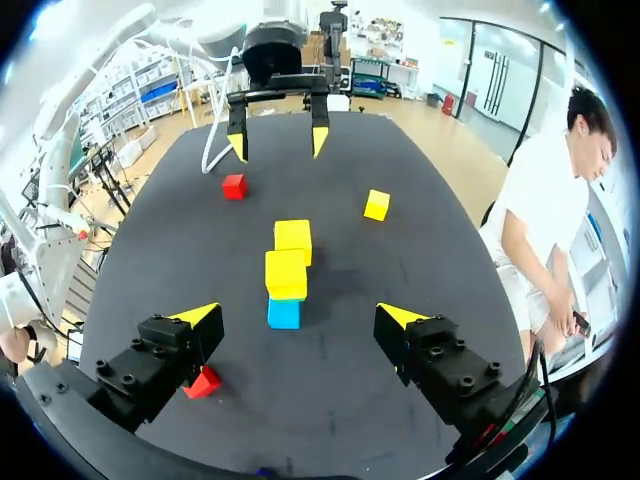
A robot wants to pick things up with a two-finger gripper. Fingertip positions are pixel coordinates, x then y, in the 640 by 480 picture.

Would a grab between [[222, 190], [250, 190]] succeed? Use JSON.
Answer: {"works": true}

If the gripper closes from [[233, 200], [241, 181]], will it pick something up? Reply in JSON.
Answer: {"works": true}

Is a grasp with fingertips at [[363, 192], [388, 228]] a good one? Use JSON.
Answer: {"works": true}

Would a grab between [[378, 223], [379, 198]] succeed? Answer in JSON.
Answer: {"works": true}

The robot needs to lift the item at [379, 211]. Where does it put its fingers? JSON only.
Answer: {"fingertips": [[359, 204], [391, 213]]}

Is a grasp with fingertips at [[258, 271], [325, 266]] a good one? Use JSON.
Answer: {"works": true}

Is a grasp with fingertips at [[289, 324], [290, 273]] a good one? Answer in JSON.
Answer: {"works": false, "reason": "finger_hits_object"}

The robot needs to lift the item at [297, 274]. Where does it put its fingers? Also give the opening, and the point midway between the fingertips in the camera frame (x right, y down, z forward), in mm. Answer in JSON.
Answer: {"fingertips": [[261, 269], [323, 268]], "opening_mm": 56, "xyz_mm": [-13, 33, 187]}

